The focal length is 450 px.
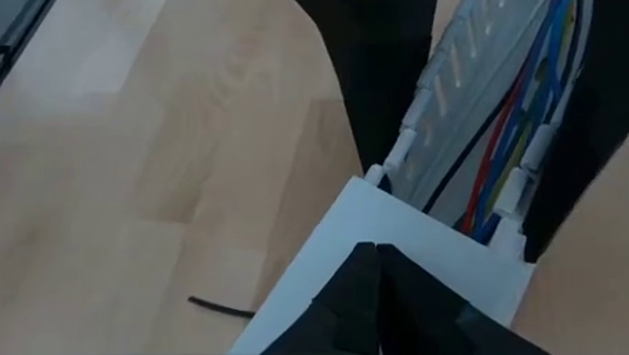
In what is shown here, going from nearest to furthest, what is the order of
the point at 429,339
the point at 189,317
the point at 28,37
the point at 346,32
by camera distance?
the point at 429,339 < the point at 346,32 < the point at 189,317 < the point at 28,37

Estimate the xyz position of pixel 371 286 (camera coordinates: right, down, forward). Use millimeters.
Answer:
(10, 20, 81)

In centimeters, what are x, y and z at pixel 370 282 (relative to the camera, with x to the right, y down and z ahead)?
(1.0, 2.0, 8.3)

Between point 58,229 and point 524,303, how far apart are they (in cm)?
23.8

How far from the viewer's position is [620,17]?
0.312ft

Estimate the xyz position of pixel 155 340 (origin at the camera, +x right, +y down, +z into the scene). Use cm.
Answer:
(-7.0, 7.2, 19.8)

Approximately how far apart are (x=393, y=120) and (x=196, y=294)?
0.122 metres

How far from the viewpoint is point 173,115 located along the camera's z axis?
0.865ft

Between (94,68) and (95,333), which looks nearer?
(95,333)

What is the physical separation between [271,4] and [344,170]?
0.442 ft

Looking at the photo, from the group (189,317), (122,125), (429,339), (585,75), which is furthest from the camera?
(122,125)

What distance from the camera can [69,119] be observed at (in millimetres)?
298

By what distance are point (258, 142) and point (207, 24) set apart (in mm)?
111

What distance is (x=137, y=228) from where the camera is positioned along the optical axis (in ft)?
0.762

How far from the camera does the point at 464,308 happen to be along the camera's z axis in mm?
71

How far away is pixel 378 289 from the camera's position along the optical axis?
0.268ft

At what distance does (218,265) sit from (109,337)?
0.200 feet

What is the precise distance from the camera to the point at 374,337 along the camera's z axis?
2.56 inches

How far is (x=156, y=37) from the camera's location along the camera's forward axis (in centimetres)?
30.7

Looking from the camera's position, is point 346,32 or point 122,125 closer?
point 346,32

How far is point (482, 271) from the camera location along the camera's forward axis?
0.096 m

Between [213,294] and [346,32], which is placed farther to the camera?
[213,294]

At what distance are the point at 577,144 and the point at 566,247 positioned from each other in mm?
61
